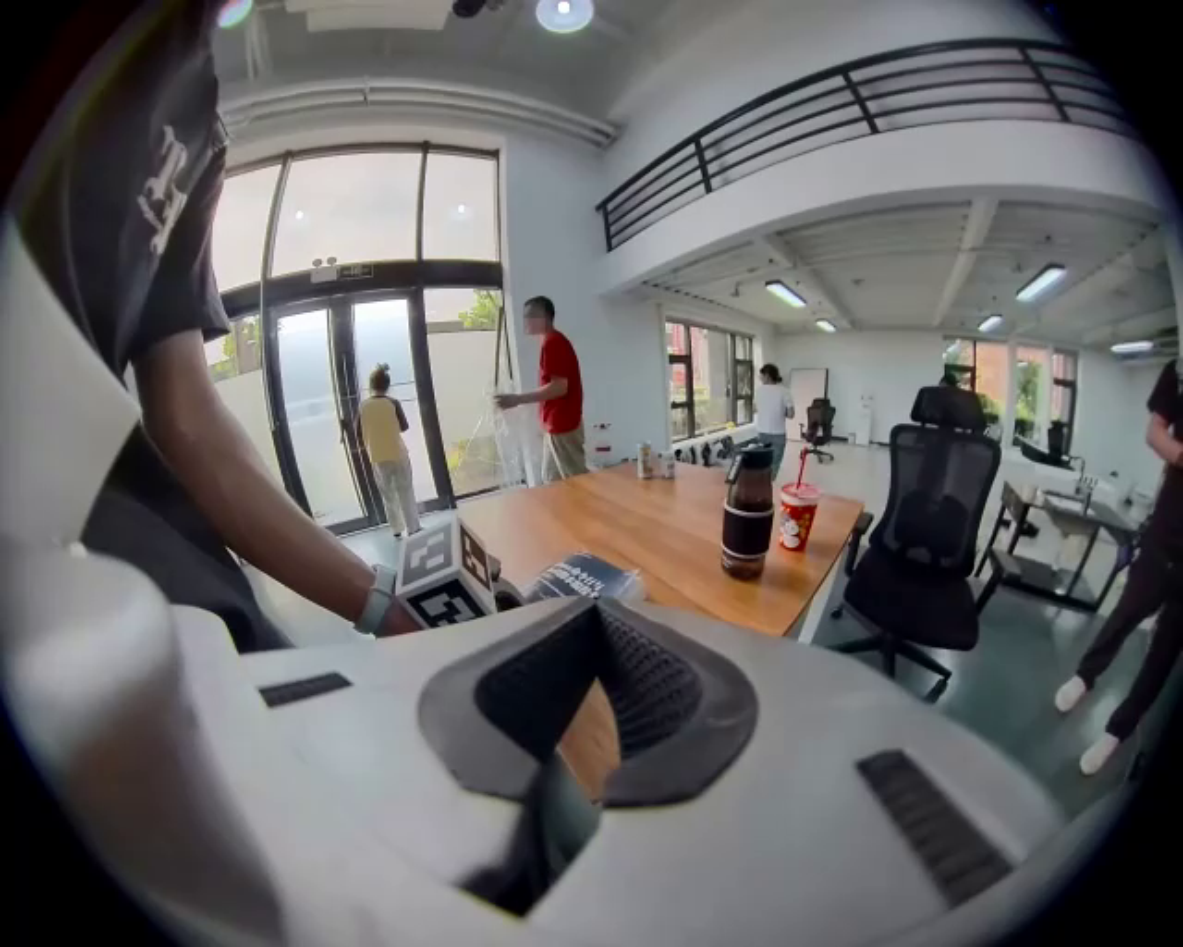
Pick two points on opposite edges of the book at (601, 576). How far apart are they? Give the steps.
Physical span ≈ 18.4 cm
Endpoints: (536, 578), (638, 576)
Apparent span = √((638 − 536)² + (578 − 576)²) = 102 px
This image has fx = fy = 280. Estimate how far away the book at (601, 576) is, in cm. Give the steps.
Distance = focal length × physical span ÷ apparent span = 280 × 18.4 ÷ 102 = 50.5 cm
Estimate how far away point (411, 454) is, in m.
2.749
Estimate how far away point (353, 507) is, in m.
2.465
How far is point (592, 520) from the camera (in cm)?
81.5
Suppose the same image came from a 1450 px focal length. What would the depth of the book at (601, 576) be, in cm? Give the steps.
Distance = focal length × physical span ÷ apparent span = 1450 × 18.4 ÷ 102 = 261.6 cm
